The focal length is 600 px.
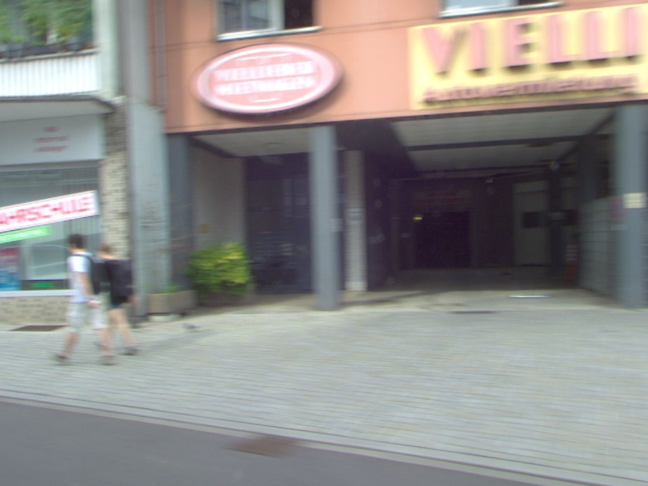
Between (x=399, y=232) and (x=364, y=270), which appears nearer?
(x=364, y=270)

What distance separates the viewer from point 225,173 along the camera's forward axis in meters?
15.9

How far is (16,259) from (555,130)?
11.7 m

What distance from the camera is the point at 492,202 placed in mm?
25182

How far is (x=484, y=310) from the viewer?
11221 millimetres

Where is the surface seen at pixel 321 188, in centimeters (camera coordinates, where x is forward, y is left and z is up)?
(1181, 4, 102)

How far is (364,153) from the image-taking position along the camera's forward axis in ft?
51.8

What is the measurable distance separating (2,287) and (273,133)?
6241mm

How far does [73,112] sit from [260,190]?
19.2 feet

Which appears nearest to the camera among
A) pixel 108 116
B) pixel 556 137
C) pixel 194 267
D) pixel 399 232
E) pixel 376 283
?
pixel 108 116

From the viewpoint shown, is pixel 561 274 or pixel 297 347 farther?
pixel 561 274

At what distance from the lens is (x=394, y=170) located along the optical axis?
19.6 meters

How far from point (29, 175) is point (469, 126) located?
9.11m

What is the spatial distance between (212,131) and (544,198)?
598 inches

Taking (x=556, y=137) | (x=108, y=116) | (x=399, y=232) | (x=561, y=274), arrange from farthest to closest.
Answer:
(x=399, y=232), (x=561, y=274), (x=556, y=137), (x=108, y=116)

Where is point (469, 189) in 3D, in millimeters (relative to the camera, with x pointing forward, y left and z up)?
(25431, -6115, 2176)

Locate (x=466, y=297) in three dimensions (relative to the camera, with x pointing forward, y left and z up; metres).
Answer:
(13.24, -3.14, -1.16)

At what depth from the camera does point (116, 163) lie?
11204 mm

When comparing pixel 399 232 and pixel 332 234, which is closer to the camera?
pixel 332 234

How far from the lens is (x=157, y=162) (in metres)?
12.2

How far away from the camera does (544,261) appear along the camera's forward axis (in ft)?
75.9

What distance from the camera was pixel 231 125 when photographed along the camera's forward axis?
39.8 ft

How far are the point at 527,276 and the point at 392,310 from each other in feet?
29.3
